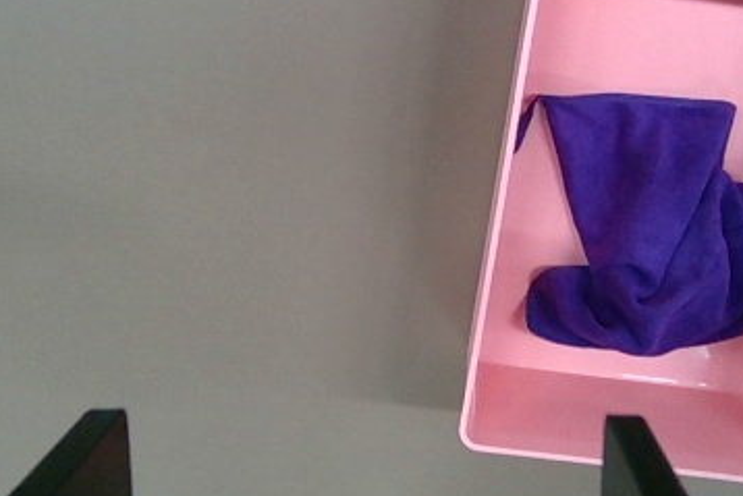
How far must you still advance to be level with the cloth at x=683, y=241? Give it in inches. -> 15.1
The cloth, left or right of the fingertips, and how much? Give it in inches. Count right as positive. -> 7.5
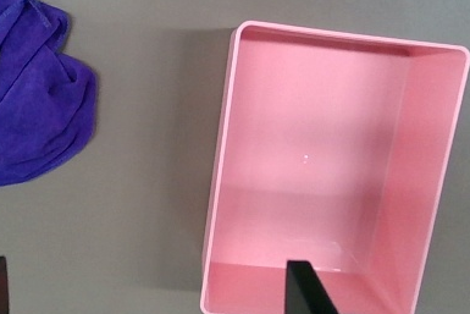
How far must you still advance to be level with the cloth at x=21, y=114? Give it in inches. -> 15.0
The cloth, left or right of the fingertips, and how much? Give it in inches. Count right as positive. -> -6.7
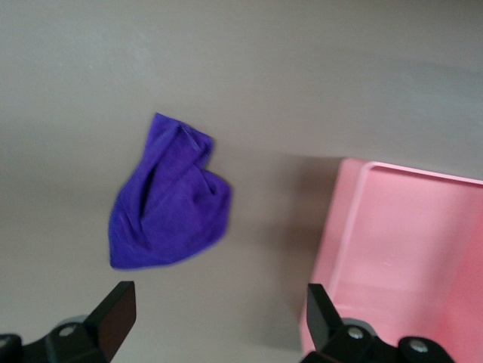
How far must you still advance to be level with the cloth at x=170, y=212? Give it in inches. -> 10.0
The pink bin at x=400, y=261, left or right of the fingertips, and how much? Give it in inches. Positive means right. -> 10.3
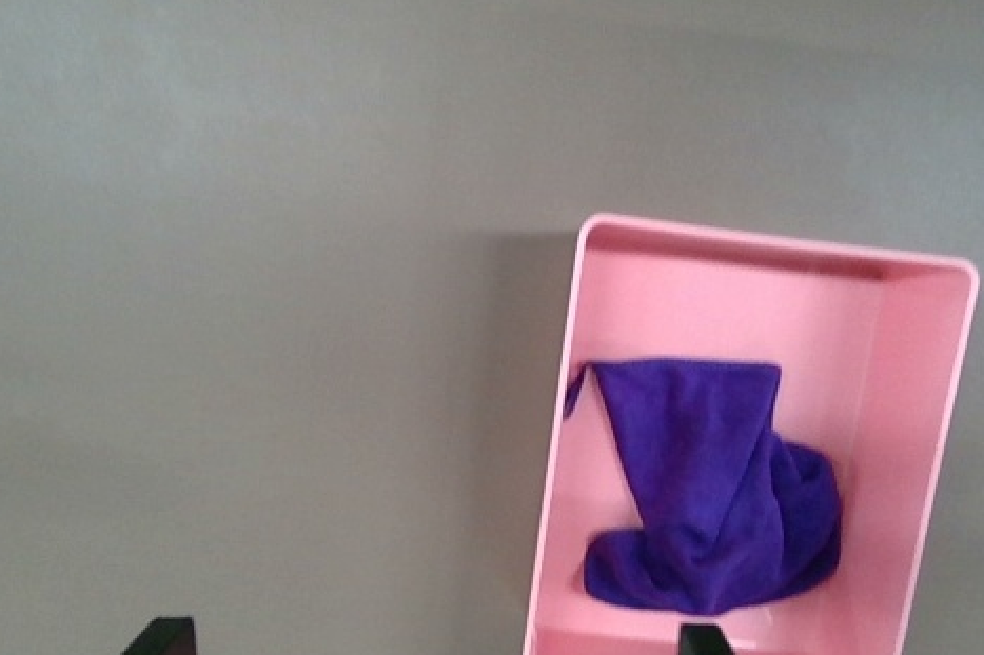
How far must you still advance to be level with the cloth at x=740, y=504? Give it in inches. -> 15.6
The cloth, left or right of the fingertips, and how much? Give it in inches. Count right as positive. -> 7.2
